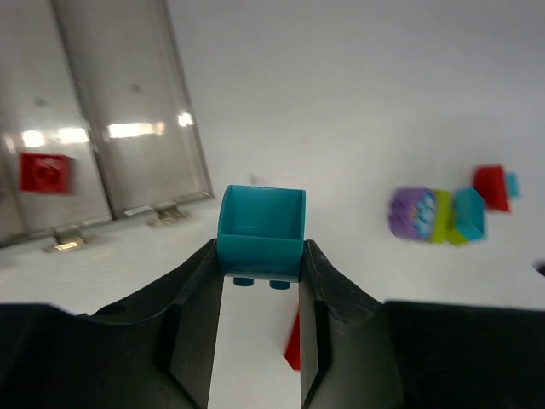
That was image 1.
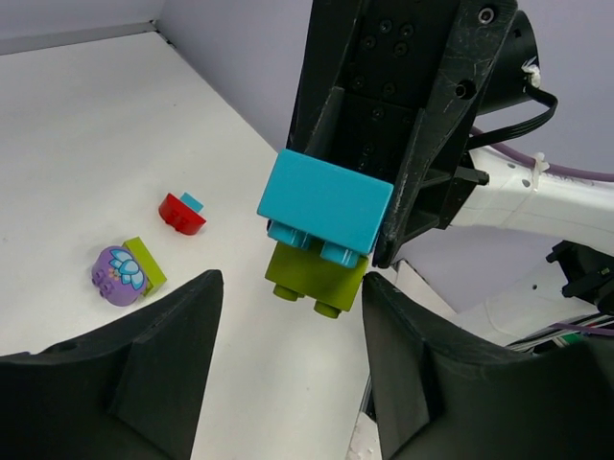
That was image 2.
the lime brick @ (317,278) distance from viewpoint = 12.2 cm
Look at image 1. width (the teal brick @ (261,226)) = 3.5 cm
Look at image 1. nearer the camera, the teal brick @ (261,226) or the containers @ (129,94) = the teal brick
